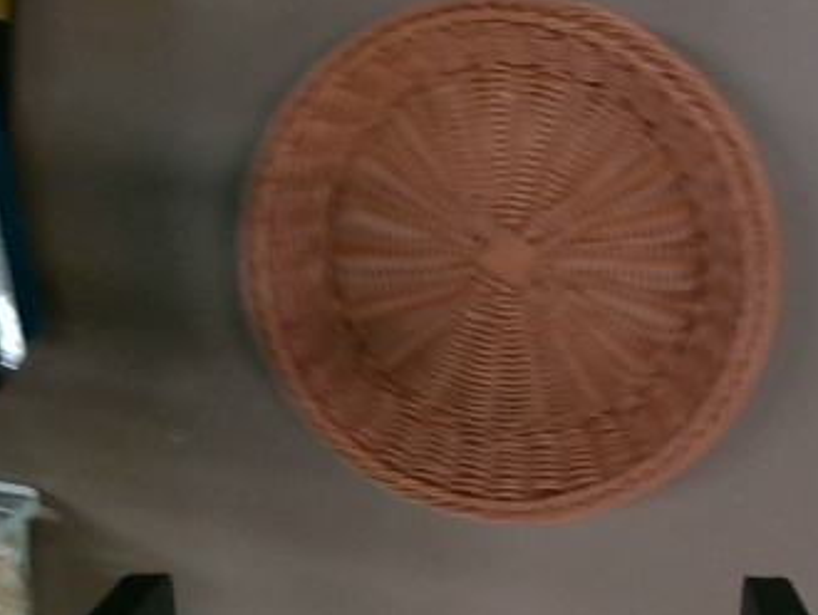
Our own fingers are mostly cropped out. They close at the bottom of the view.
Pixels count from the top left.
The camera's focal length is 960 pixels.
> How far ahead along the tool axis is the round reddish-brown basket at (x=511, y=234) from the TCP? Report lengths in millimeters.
400mm
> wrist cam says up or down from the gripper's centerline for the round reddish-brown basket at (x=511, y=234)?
Up
